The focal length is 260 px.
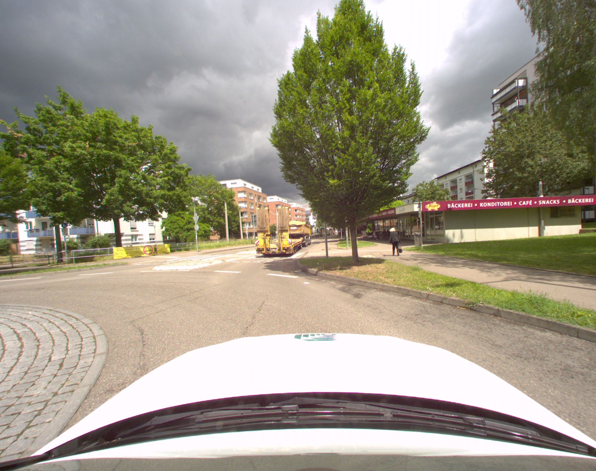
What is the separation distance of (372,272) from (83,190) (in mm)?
22329

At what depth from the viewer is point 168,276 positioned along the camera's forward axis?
11606 mm

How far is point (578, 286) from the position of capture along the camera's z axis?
5.12 meters

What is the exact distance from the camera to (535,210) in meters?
19.6

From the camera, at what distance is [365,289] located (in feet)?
23.3

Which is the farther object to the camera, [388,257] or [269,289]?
[388,257]

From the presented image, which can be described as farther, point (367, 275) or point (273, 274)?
point (273, 274)

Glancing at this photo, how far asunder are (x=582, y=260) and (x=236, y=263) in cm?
1481

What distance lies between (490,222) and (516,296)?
19248 millimetres

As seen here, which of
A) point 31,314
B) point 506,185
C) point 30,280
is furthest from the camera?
point 506,185

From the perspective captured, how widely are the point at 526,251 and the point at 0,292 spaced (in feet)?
66.2

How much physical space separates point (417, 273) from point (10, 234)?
5475 cm

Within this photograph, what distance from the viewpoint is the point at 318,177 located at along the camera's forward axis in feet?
31.7

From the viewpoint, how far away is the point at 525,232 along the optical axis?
1972 cm

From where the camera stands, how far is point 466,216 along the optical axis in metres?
20.0

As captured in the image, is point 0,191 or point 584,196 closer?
point 0,191

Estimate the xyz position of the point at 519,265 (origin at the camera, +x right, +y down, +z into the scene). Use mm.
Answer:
(7008, 943, 7746)

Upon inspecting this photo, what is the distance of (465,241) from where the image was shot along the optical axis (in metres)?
18.3

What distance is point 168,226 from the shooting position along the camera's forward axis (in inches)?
1741

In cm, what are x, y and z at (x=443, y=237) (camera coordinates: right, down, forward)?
(1209, 15, 2070)

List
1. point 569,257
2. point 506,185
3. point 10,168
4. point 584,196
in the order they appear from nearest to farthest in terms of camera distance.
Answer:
point 569,257
point 10,168
point 584,196
point 506,185

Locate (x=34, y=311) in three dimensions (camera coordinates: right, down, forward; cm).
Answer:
(-623, 179, 646)

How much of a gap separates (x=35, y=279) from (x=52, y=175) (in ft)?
30.0
